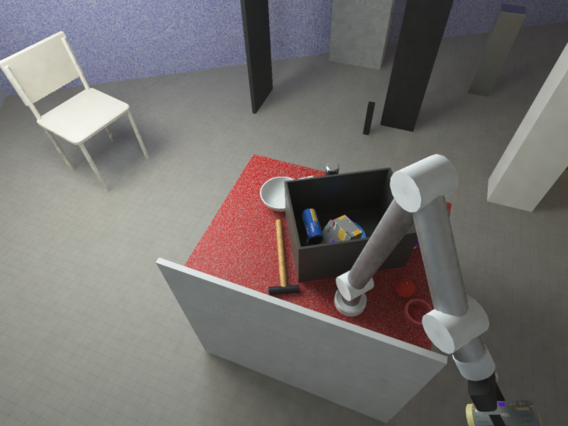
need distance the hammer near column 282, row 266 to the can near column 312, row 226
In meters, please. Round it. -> 0.2 metres
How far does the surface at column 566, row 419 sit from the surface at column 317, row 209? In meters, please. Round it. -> 1.5 metres
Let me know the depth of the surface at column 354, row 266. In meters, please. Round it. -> 1.1 metres
